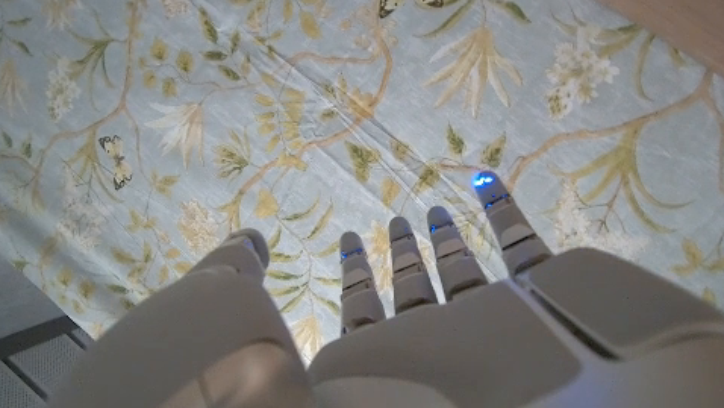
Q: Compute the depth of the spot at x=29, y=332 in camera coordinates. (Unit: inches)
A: Somewhere near 51.5 in.
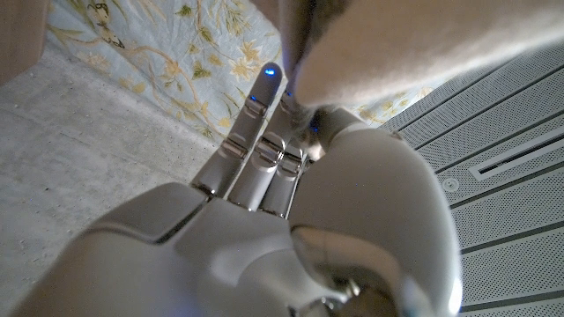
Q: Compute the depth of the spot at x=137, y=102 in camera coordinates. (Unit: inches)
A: Somewhere near 22.8 in.
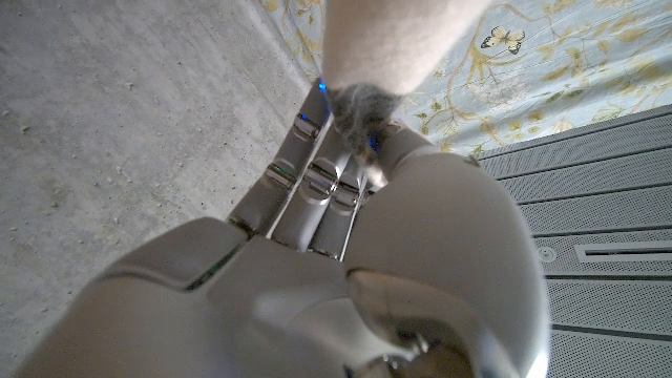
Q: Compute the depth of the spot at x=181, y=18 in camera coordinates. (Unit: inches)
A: Somewhere near 19.2 in.
